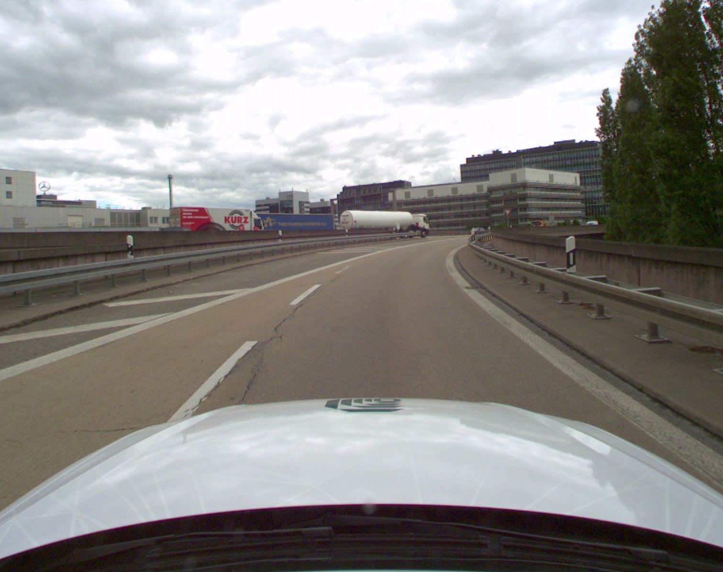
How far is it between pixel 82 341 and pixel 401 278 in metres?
8.85

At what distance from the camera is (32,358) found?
5.50m

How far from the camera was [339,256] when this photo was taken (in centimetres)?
2391

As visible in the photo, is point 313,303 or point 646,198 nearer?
point 313,303

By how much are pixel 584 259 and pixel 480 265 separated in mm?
6640

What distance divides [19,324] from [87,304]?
1.72 metres

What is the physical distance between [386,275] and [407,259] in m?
6.89

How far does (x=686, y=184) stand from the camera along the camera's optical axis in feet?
65.7

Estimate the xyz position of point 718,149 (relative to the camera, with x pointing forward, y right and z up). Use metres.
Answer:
(18.76, 14.73, 5.56)

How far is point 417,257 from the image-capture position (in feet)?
71.7

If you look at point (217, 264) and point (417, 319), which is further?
point (217, 264)

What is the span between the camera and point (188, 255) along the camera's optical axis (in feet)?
47.0

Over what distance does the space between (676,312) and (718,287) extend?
6.11ft

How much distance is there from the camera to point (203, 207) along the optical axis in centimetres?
4359

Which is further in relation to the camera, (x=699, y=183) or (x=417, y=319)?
(x=699, y=183)

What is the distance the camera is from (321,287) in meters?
11.8

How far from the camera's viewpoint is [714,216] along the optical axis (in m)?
19.8

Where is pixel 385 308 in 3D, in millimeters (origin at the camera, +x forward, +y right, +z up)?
(8793, 438, -382)

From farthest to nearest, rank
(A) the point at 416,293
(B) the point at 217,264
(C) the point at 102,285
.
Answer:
(B) the point at 217,264 → (C) the point at 102,285 → (A) the point at 416,293

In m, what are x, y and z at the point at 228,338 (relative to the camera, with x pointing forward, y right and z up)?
(6.48, -1.82, -0.69)

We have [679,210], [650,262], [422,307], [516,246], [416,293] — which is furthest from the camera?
[679,210]

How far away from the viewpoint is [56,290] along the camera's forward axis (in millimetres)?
10648

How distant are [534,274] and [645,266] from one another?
1.87 meters
